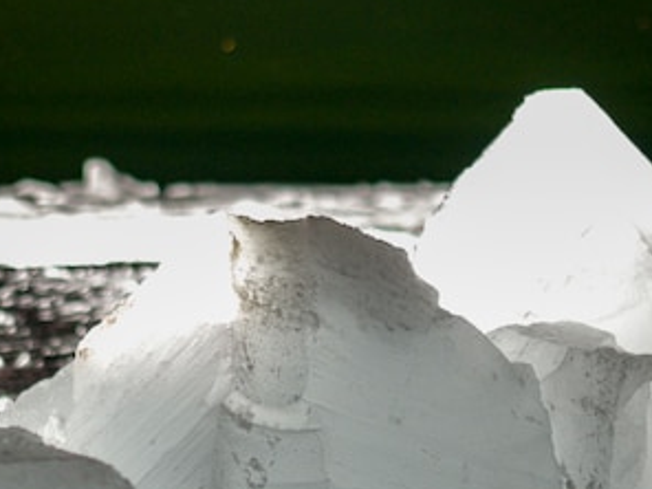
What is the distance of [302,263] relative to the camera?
2056mm

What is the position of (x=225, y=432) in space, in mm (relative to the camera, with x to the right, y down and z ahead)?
(-128, 239, 1891)

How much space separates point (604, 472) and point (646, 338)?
0.49 metres

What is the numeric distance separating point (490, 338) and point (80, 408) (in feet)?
2.04

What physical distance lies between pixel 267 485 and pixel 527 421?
14.6 inches

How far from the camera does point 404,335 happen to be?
2041mm

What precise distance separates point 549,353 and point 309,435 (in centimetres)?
46

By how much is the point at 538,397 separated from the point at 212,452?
458 mm

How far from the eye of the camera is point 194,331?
2.13 metres

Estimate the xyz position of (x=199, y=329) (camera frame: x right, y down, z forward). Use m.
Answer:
(-0.18, 0.12, 2.12)

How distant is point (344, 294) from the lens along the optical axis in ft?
6.71

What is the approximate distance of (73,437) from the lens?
2.09 m

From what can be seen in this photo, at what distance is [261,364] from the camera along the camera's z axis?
6.47ft

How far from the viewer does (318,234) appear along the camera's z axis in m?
2.10

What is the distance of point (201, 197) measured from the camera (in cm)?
1352

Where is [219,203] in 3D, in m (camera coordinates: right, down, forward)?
(-0.87, -0.33, 11.97)

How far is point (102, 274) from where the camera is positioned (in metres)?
6.40
